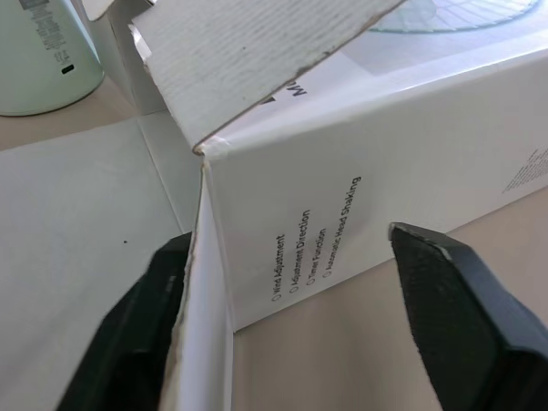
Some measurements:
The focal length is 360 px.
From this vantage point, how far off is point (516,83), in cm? About 9.6 cm.
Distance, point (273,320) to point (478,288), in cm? About 7.9 cm.
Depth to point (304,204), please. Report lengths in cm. About 8.7 cm.
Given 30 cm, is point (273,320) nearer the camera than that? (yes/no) Yes.
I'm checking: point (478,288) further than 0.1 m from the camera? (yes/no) No.
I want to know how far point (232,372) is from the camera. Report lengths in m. About 0.117 m.
